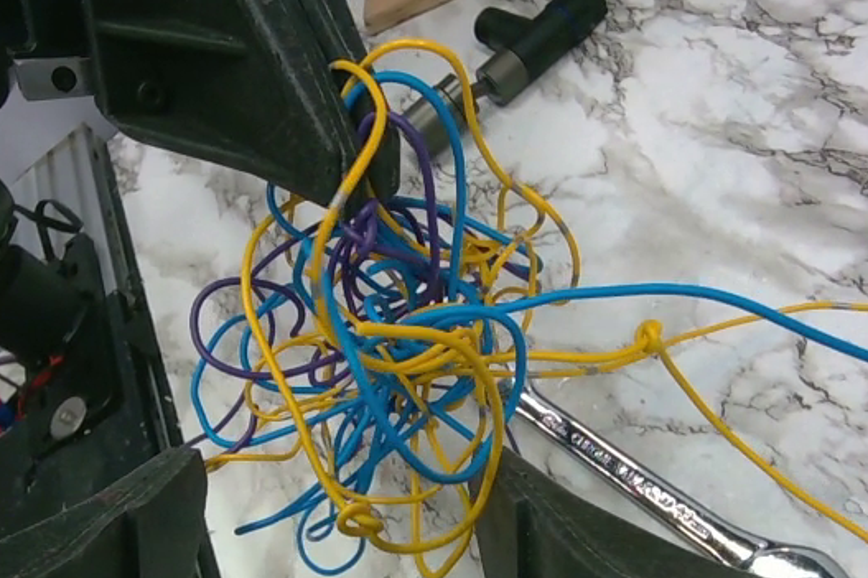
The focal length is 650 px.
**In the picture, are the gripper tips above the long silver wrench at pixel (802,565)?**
Yes.

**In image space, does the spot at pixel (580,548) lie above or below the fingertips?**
In the image, the spot at pixel (580,548) is below the fingertips.

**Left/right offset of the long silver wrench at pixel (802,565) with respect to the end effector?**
136 mm right, roughly.

